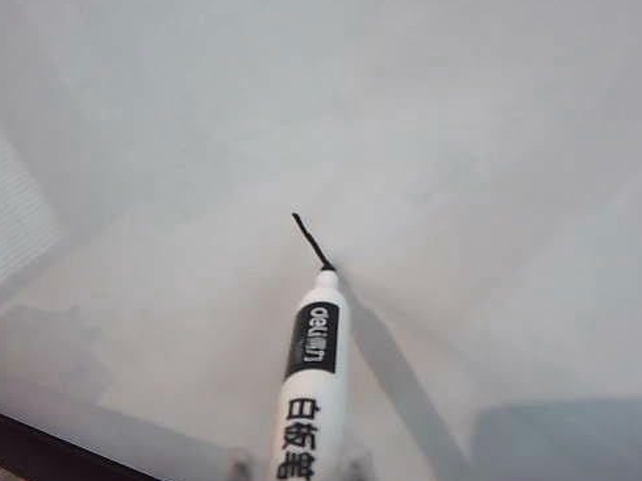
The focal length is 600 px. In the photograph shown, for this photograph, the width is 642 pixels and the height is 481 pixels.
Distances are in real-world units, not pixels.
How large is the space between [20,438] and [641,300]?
527 mm

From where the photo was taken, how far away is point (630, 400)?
15.1 cm

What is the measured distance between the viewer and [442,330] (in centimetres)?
17.6

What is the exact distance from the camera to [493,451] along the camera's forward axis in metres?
0.194

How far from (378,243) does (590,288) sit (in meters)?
0.058

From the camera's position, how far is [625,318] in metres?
0.138

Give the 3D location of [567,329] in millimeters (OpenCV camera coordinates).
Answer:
(63, 23, 150)

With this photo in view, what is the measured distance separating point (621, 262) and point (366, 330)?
87 mm

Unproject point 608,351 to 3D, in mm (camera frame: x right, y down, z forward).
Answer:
(72, 28, 146)

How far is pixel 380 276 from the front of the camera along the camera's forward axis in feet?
0.584

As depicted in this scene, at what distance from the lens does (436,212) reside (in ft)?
0.508

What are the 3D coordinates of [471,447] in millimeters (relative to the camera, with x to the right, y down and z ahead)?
(51, 70, 200)

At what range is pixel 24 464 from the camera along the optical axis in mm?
490

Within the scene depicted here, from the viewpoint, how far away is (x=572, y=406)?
0.164 meters

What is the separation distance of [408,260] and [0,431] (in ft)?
1.658

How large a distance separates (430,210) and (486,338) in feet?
0.137

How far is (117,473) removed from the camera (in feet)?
1.435
